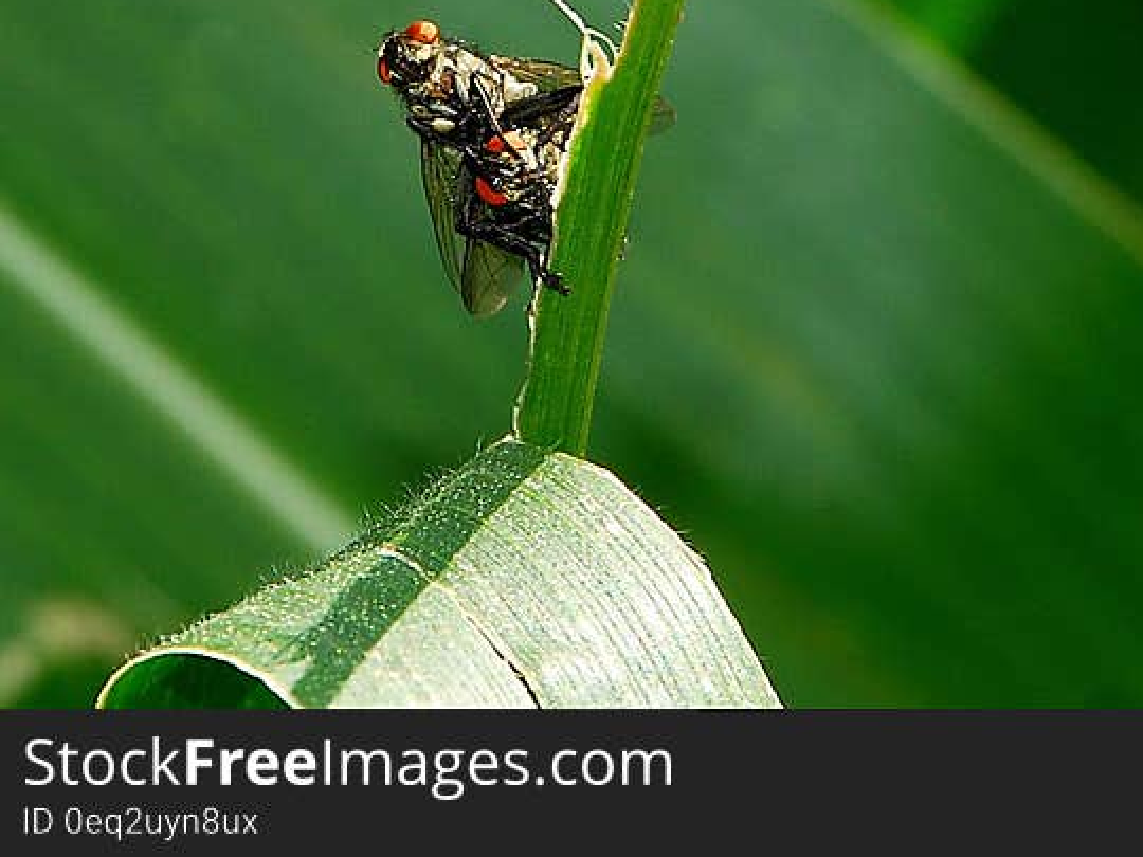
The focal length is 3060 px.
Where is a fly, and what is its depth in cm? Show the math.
Position in the image: (487, 155)
Edge pixels: (430, 22), (509, 299)
Span in the image = √((509 − 430)² + (299 − 22)²) = 288 px
True span ≈ 1.0 cm
Depth = focal length × true span ÷ span in the image = 3060 × 1.0 ÷ 288 = 10.6 cm
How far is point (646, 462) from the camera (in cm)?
11.7
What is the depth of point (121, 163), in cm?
11.2
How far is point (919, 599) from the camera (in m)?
0.117
